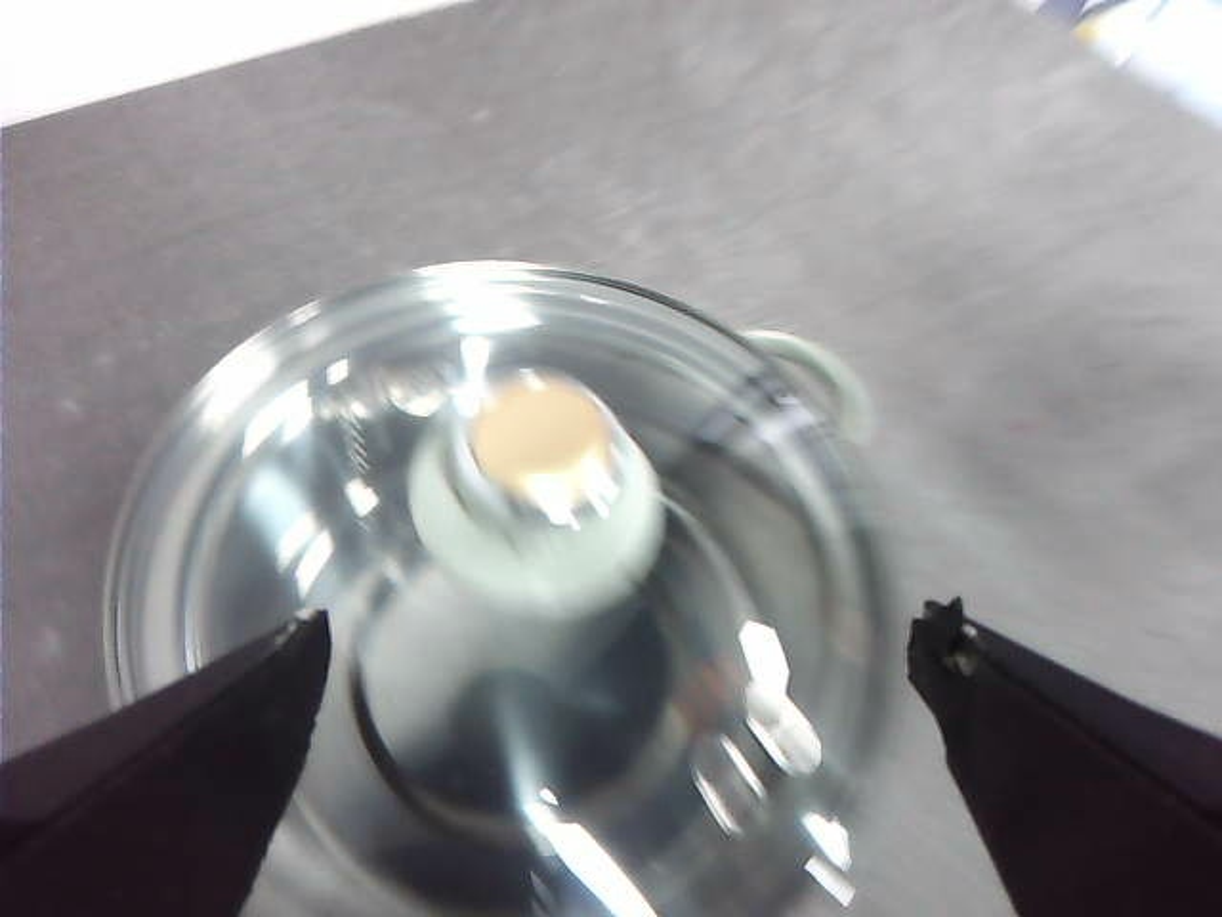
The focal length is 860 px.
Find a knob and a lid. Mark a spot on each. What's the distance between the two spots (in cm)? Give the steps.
Knob: pixel (539, 480), depth ≈ 22.9 cm
Lid: pixel (499, 575), depth ≈ 24.2 cm
Gap in the image plane ≈ 3.0 cm
Depth gap = 24.2 − 22.9 = 1.3 cm
Total distance = √(gap in the image plane² + depth gap²) = √(3.0² + 1.3²) = 3.3 cm
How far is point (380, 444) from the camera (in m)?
0.318
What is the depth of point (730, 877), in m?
0.248
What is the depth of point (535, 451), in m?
0.234
